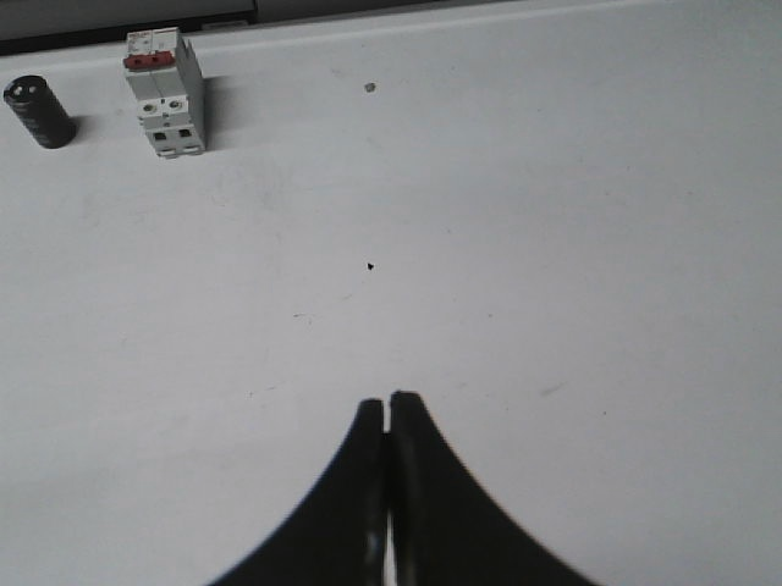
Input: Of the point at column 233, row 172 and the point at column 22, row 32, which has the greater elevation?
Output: The point at column 22, row 32.
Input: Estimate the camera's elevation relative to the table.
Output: 34.2 centimetres.
